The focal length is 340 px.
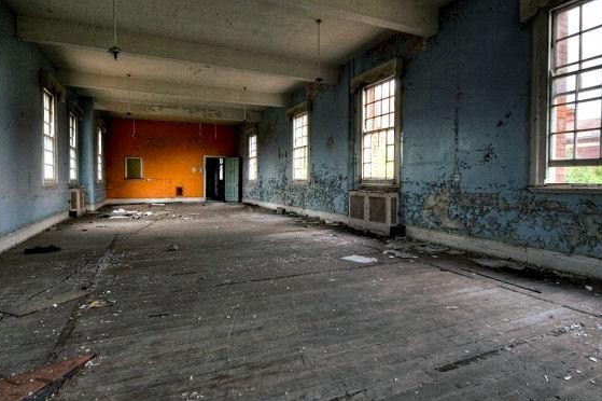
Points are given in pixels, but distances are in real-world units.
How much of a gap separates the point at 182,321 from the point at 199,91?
323 inches

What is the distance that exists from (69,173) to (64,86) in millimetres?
2104

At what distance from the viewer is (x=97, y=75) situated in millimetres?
8460

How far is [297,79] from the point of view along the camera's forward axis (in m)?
7.38

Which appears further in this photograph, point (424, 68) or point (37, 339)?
point (424, 68)

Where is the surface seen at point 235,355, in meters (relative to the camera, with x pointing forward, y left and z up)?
(1.94, 0.36, -0.84)

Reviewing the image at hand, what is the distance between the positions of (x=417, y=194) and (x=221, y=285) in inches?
139

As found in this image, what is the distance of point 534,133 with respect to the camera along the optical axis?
3600 mm

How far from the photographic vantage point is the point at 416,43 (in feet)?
17.3

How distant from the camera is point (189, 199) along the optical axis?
48.2ft

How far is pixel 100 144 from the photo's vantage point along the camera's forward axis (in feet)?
41.2

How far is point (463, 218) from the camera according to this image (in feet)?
15.0

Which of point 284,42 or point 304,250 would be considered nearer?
point 304,250

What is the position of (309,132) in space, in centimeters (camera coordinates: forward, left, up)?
(881, -24, 181)

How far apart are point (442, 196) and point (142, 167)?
12.5m

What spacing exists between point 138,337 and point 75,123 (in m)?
9.49

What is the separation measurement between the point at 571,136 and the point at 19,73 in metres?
7.62

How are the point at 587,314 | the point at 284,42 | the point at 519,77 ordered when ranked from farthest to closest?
the point at 284,42 → the point at 519,77 → the point at 587,314

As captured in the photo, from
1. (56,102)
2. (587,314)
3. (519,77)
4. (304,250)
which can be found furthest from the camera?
(56,102)

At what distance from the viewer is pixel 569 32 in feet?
11.1

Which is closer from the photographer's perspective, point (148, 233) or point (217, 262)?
point (217, 262)

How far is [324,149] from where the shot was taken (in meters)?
8.16

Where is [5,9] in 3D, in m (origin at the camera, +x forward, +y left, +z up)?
(4.93, 4.23, 2.76)
